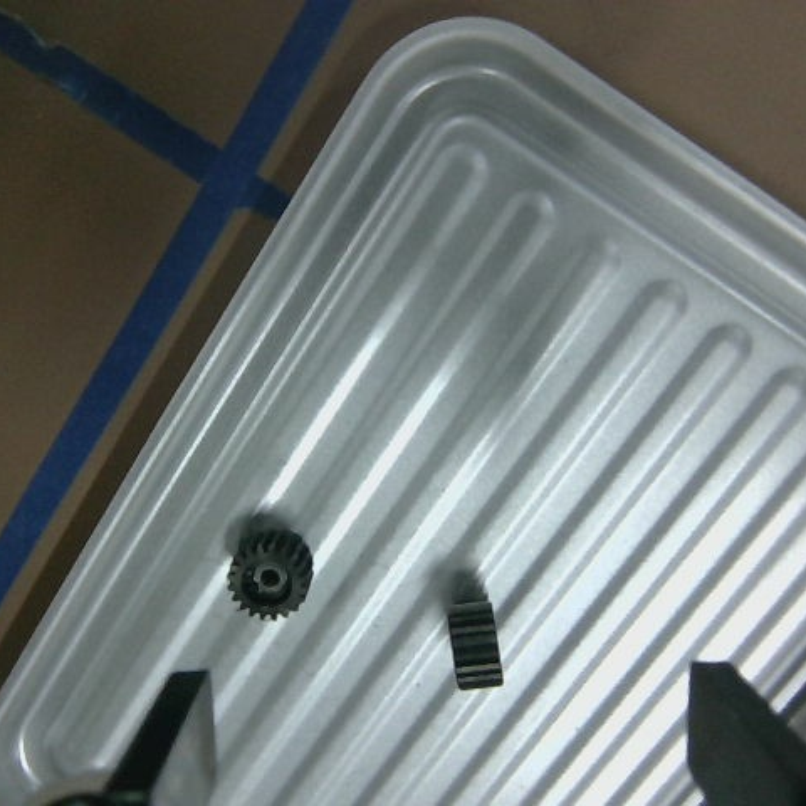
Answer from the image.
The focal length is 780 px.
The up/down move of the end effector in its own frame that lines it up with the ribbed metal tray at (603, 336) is 7 centimetres up.
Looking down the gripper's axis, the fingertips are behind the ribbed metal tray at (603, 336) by 4 centimetres.
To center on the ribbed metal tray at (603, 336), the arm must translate right.
